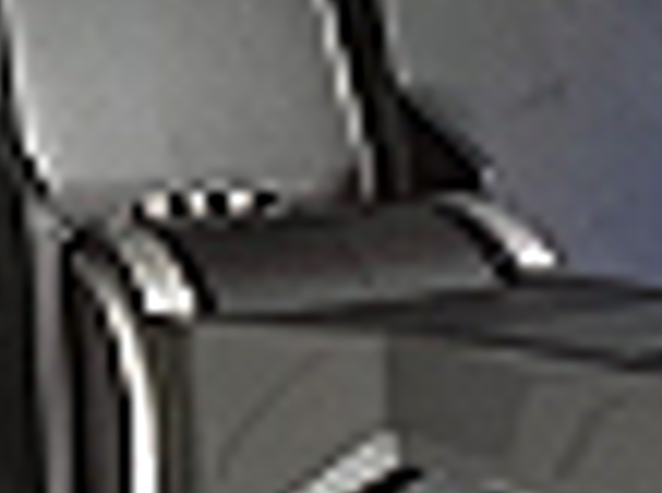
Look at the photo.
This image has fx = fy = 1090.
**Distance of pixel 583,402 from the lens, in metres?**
About 0.247m.

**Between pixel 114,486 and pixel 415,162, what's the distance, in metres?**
About 0.232m.

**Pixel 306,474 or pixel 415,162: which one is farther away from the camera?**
Pixel 415,162.

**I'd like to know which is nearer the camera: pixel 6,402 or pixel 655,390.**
Pixel 655,390.

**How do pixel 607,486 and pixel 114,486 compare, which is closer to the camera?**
Pixel 607,486.

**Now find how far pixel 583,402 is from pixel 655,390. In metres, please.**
About 0.016m.

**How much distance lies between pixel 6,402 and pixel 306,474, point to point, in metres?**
About 0.129m.

